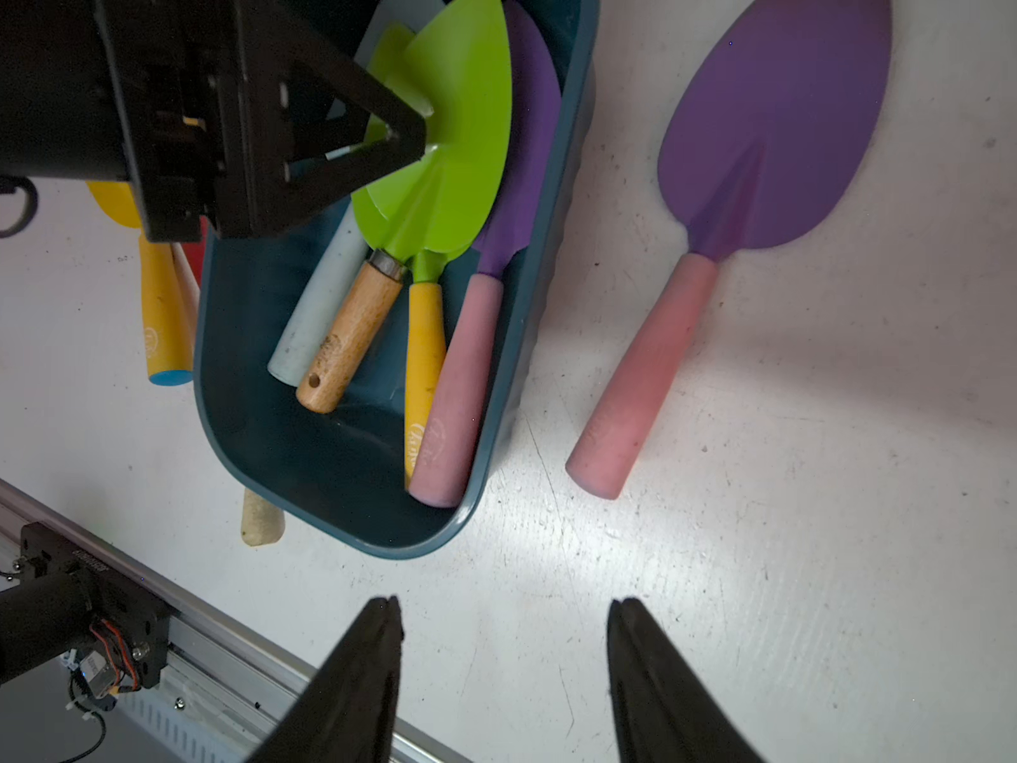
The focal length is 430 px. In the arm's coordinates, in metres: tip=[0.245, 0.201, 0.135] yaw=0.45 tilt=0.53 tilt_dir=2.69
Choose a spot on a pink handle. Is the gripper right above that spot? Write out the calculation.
Pink handle: at (602, 459)
Going straight down, the gripper lands at: (589, 499)
Offset right in the image ≈ 0.006 m
Offset up in the image ≈ 0.016 m
Image right, in the arm's axes = (cos(yaw), sin(yaw)) = (cos(0.45), sin(0.45)) = (0.900, 0.435)
Image up, in the arm's axes = (-sin(yaw), cos(yaw)) = (-0.435, 0.900)
Move = offset right × image right + offset up × image up = 0.006 × (0.900, 0.435) + 0.016 × (-0.435, 0.900) = (-0.002, 0.017) m
Target = tip + move = (0.245, 0.201) + (-0.002, 0.017) = (0.243, 0.218) m
Length of the move = √((-0.002)² + 0.017²) = 0.017 m
Lined up (within 0.02 m)? 0.017 < 0.02, so yes
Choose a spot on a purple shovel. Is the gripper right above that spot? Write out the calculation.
Purple shovel: at (768, 138)
Going straight down, the gripper lands at: (589, 499)
Offset right in the image ≈ 0.067 m
Offset up in the image ≈ 0.140 m
Image right, in the arm's axes = (cos(yaw), sin(yaw)) = (cos(0.45), sin(0.45)) = (0.900, 0.435)
Image up, in the arm's axes = (-sin(yaw), cos(yaw)) = (-0.435, 0.900)
Move = offset right × image right + offset up × image up = 0.067 × (0.900, 0.435) + 0.140 × (-0.435, 0.900) = (-0.001, 0.155) m
Target = tip + move = (0.245, 0.201) + (-0.001, 0.155) = (0.244, 0.356) m
Length of the move = √((-0.001)² + 0.155²) = 0.155 m
Lined up (within 0.02 m)? 0.155 ≥ 0.02, so no
